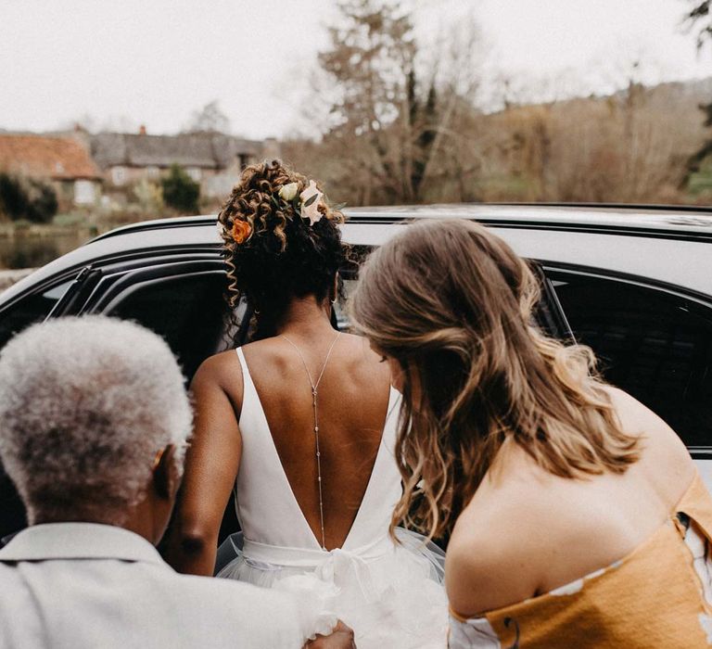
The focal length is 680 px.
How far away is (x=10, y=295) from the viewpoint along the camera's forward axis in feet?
10.3

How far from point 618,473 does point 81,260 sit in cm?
248

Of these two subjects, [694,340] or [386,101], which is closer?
[694,340]

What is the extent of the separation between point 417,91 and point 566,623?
3130 cm

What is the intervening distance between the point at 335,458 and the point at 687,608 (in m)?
1.14

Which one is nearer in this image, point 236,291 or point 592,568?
point 592,568

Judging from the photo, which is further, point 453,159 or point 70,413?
point 453,159

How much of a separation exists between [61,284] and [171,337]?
0.86 m

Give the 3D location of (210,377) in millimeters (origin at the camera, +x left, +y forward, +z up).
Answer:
(454, 2131, -167)

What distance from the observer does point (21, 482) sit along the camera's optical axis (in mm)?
1113

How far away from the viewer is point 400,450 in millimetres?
1737

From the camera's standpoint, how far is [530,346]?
154 cm

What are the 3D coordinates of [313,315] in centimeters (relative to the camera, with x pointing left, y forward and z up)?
(14, 226, 3)

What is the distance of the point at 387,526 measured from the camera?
7.78 ft

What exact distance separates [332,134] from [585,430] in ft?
93.2

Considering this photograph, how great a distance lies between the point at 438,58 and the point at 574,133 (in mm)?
6771

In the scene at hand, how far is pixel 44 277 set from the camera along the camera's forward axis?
10.1 feet

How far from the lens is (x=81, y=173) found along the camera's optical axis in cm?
4266

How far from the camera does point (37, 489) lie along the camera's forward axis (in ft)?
3.63

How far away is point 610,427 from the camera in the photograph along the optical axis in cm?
148

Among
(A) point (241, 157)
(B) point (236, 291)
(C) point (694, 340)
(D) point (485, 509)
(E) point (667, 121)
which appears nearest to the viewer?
(D) point (485, 509)

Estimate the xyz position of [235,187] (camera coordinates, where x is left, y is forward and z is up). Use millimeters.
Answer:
(435, 2467, 496)

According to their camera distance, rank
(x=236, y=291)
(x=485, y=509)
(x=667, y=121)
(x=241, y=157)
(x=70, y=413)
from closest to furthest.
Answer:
(x=70, y=413)
(x=485, y=509)
(x=236, y=291)
(x=667, y=121)
(x=241, y=157)
